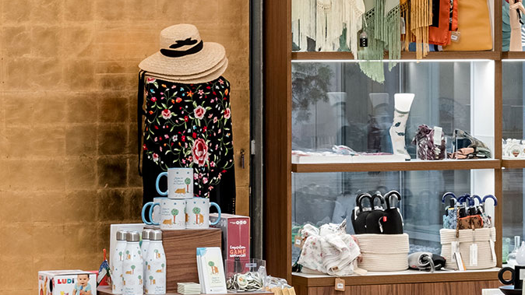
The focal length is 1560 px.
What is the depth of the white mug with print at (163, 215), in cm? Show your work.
Opposite edges: (141, 213), (185, 213)
Actual size: about 17.4 cm
Size in the image = 185 - 141 = 44 px
Depth = focal length * actual size / size in the image = 1560 * 17.4 / 44 = 616.9 cm
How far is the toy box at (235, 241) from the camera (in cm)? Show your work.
Opposite edges: (228, 213), (228, 277)
Actual size: about 25.6 cm
Size in the image = 277 - 213 = 64 px
Depth = focal length * actual size / size in the image = 1560 * 25.6 / 64 = 624.0 cm
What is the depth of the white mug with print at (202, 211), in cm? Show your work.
Opposite edges: (185, 213), (221, 213)
Actual size: about 14.2 cm
Size in the image = 221 - 185 = 36 px
Depth = focal length * actual size / size in the image = 1560 * 14.2 / 36 = 615.3 cm
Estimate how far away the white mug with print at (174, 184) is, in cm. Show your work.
Opposite edges: (155, 183), (193, 183)
Actual size: about 15.2 cm
Size in the image = 193 - 155 = 38 px
Depth = focal length * actual size / size in the image = 1560 * 15.2 / 38 = 624.0 cm
